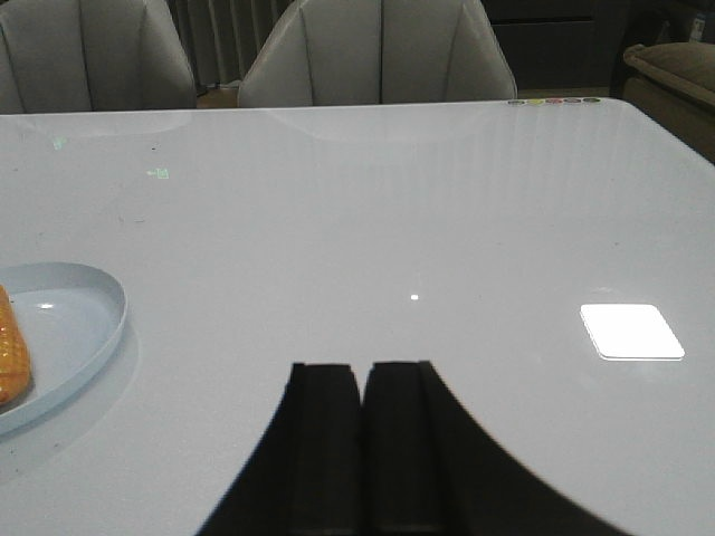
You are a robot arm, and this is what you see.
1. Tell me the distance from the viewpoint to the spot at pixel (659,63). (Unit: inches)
57.5
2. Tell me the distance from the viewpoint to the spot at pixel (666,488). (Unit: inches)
10.8
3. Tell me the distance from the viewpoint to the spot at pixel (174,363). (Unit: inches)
14.5
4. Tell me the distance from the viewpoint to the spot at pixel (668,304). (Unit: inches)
15.8
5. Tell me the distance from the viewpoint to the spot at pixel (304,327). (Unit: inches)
15.5
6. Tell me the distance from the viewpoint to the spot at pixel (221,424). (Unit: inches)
12.6
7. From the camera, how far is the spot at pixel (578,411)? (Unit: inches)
12.6
